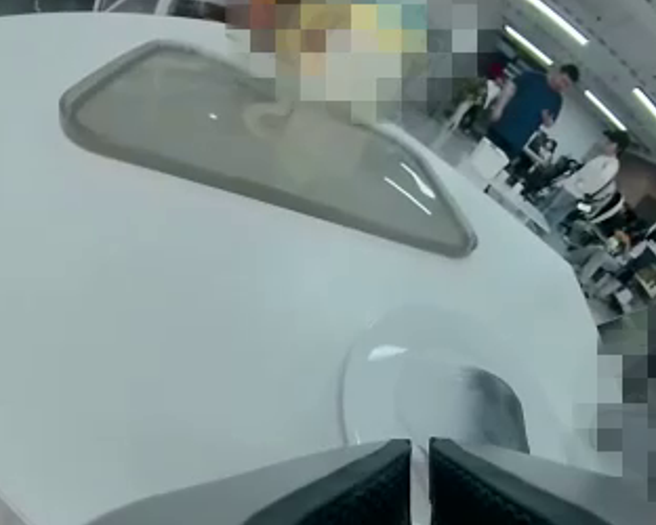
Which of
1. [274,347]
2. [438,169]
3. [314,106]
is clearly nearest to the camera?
[274,347]

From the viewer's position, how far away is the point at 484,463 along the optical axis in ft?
0.24

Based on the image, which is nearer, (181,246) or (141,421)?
(141,421)

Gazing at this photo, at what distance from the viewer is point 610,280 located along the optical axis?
2.79 m

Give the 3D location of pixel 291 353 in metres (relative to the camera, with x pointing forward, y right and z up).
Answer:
(0.144, -0.017, -0.041)

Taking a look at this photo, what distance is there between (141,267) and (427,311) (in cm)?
16.5

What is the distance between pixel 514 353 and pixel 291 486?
0.678ft

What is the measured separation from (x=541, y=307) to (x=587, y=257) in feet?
12.04

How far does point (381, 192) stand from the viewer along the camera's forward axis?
0.29 m

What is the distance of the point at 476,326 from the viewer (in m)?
0.21

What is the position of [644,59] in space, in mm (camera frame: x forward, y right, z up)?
(2317, 3670, 2711)

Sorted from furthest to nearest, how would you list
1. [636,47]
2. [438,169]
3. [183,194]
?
[636,47] > [438,169] > [183,194]

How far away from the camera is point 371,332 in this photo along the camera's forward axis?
170mm

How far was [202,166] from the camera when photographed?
20.6 centimetres

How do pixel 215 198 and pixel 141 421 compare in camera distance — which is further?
pixel 215 198

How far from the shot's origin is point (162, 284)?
0.14m

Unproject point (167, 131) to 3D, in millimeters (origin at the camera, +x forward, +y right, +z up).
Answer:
(219, -116, 90)

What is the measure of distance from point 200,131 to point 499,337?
0.28 metres

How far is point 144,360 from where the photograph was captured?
116 millimetres

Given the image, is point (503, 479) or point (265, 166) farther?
point (265, 166)

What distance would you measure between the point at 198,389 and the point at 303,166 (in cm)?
19.5

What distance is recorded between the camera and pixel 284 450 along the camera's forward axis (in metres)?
0.11

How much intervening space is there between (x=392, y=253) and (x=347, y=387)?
125mm
